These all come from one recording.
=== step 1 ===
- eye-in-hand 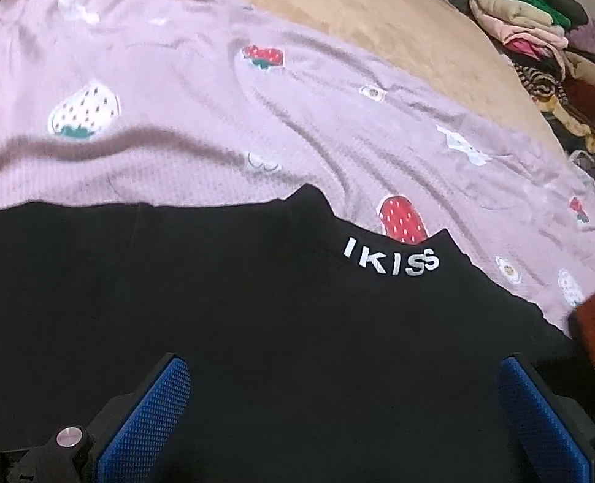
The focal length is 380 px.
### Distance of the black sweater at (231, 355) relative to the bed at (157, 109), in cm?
The 3D distance between the bed at (157, 109) and the black sweater at (231, 355) comes to 20.3 cm.

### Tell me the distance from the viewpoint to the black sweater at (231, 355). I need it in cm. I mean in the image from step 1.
The distance from the camera to the black sweater at (231, 355) comes out to 19.6 cm.

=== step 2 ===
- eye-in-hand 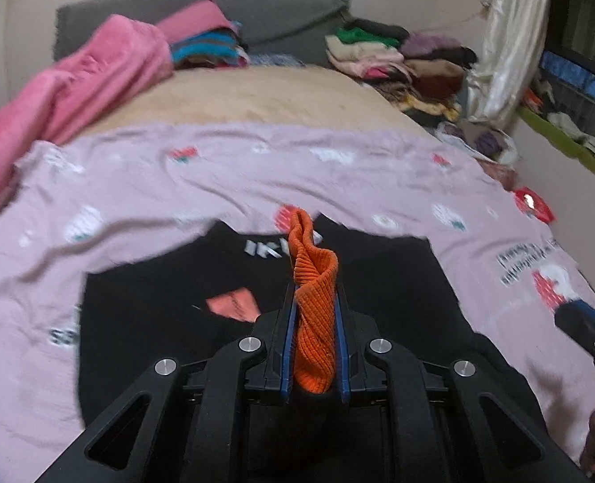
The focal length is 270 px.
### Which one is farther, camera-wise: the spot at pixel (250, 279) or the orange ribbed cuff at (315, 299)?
Out of the spot at pixel (250, 279) and the orange ribbed cuff at (315, 299), the one further from the camera is the spot at pixel (250, 279).

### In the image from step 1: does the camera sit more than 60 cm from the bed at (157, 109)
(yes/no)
no

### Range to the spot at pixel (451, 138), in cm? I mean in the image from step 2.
The depth of the spot at pixel (451, 138) is 131.7 cm.

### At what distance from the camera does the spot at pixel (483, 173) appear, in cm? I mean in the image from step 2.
The spot at pixel (483, 173) lies at roughly 57.9 cm from the camera.

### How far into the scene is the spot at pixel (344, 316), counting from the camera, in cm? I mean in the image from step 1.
From the lens, the spot at pixel (344, 316) is about 24.1 cm away.

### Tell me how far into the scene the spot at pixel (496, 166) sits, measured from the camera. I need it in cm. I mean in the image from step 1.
The image puts the spot at pixel (496, 166) at a depth of 49.2 cm.

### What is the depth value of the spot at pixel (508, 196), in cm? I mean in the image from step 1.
The spot at pixel (508, 196) lies at roughly 45.5 cm from the camera.

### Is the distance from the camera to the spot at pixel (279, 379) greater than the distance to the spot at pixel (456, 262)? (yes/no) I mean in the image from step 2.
no

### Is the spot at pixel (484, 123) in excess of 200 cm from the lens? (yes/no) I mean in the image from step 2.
no

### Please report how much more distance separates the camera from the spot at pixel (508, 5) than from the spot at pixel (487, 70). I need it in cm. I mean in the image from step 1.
How much farther the spot at pixel (508, 5) is than the spot at pixel (487, 70) from the camera: 27.9 cm.

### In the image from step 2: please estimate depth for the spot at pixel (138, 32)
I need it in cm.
The spot at pixel (138, 32) lies at roughly 84.1 cm from the camera.

